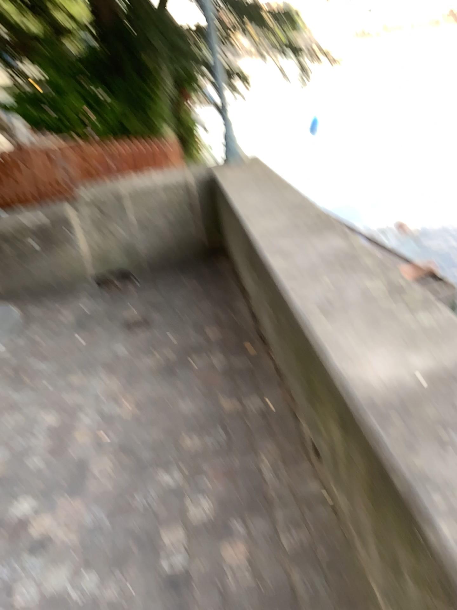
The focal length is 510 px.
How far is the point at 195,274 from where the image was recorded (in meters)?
4.23

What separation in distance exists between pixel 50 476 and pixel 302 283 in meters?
1.42

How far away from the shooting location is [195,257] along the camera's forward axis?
457 centimetres

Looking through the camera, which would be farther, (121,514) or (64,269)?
(64,269)

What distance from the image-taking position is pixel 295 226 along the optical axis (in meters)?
2.49

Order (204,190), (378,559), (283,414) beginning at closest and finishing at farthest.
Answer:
(378,559) → (283,414) → (204,190)

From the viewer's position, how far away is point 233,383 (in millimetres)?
2672

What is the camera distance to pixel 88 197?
428cm

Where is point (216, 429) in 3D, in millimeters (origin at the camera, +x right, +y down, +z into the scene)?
(-59, 580, 2357)

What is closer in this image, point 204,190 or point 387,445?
point 387,445

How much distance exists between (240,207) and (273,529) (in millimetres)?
1798

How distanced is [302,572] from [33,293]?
3.51 meters

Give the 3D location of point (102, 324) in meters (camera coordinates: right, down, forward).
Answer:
(-0.92, 0.15, 3.69)

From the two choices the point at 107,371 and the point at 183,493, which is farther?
the point at 107,371

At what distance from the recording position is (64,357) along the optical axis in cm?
330

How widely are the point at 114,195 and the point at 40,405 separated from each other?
2.07 m

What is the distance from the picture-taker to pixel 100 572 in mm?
1775

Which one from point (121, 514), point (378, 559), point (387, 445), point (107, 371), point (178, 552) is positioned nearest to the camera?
point (387, 445)

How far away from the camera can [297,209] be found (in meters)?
2.81

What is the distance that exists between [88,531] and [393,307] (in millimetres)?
1399

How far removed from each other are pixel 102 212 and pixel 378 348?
132 inches

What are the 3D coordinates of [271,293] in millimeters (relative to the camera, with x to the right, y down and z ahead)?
(171, -41, 2082)

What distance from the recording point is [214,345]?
309cm
